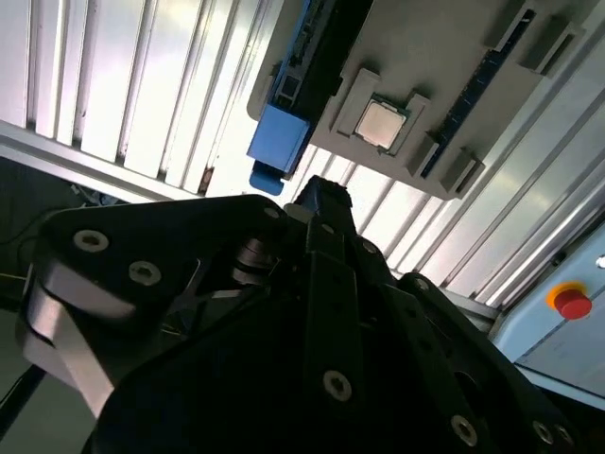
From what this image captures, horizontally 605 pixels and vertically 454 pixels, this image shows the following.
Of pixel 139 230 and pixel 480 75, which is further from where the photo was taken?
pixel 480 75

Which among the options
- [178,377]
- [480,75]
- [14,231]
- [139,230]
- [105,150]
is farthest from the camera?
[14,231]

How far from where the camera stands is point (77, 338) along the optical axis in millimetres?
71

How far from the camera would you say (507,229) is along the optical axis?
14.87 inches

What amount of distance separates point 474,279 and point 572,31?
24.9 centimetres

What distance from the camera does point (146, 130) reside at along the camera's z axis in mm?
335

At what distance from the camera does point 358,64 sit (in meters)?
0.291

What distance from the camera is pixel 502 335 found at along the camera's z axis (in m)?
0.414

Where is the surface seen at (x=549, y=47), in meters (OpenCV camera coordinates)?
(0.178, -0.127, 0.265)

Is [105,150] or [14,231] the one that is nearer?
[105,150]

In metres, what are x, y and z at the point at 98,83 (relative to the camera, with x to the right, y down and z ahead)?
(-0.171, -0.120, 0.314)

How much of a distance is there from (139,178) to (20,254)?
146.3 cm

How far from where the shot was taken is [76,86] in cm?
31.6

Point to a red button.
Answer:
(571, 301)

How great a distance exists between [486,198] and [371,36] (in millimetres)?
189

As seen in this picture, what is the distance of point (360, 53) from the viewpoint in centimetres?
28.6

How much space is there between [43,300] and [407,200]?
1.090 ft

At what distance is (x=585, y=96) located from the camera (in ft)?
1.010
